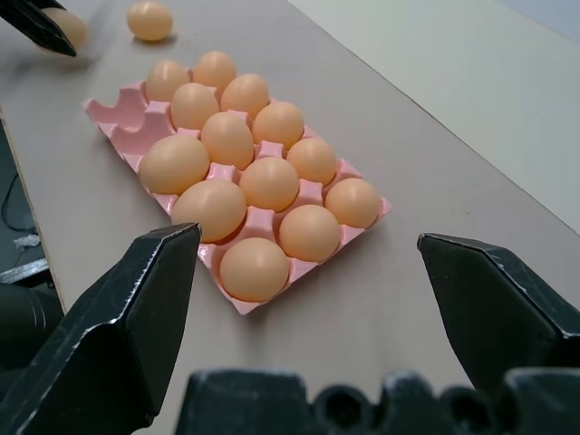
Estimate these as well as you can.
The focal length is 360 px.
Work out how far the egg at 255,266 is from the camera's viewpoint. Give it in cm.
~20.8 centimetres
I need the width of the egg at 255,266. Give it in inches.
~1.6 inches
